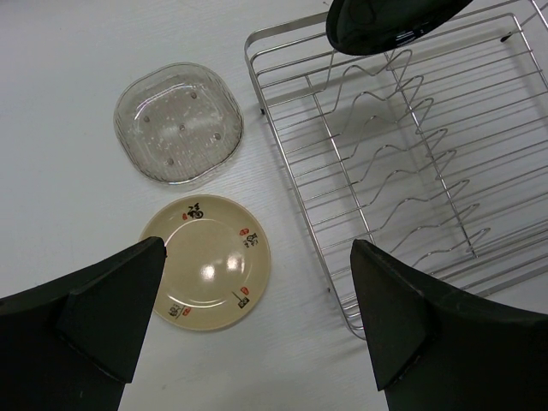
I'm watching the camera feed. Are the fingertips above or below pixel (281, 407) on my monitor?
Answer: The fingertips appear above pixel (281, 407) in the picture.
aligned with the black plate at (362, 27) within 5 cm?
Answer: Nope
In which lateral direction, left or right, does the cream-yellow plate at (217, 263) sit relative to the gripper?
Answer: That's left.
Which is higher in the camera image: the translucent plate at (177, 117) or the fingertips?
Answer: The translucent plate at (177, 117) is higher in the camera image.
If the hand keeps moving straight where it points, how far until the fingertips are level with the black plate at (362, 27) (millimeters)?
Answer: Around 223 mm to go.
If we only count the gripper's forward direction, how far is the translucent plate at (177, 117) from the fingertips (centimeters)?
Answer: Roughly 26.9 cm ahead of the tips.
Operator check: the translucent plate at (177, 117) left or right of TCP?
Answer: left
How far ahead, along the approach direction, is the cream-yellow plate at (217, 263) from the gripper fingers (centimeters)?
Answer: 11.6 cm forward.
